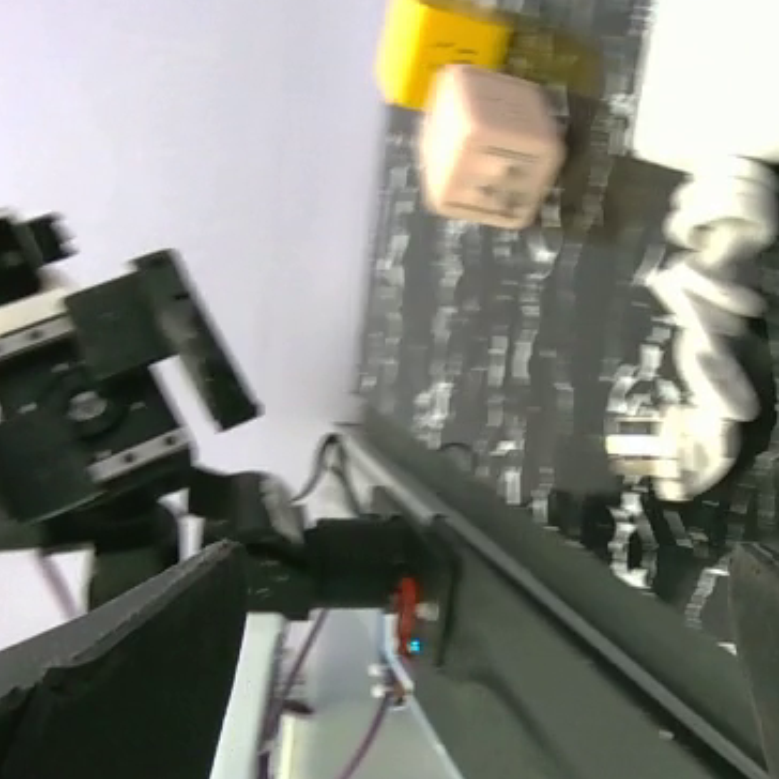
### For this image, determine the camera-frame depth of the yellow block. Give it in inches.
19.1

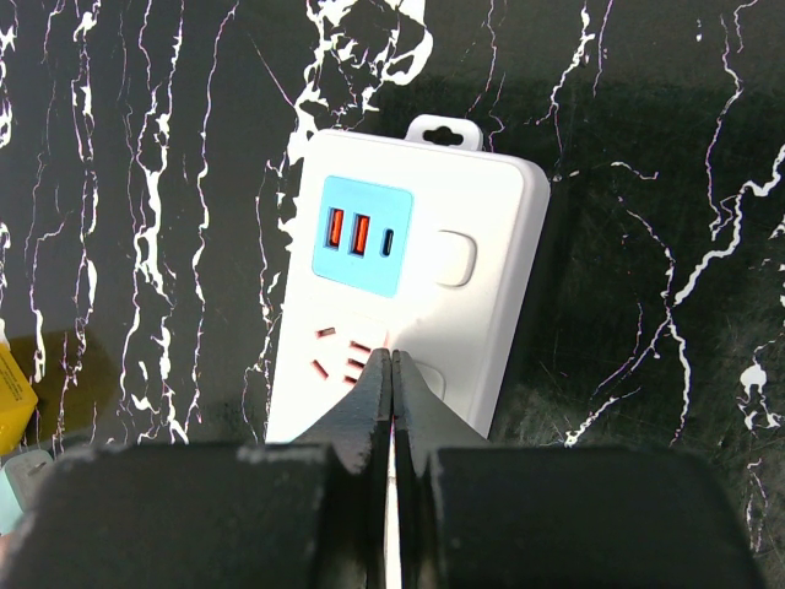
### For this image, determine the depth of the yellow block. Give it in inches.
12.6

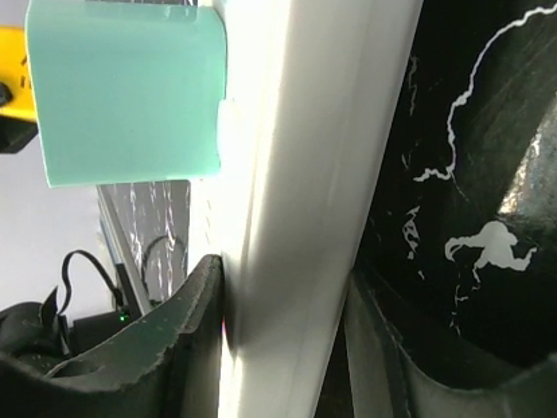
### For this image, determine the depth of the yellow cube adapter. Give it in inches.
13.6

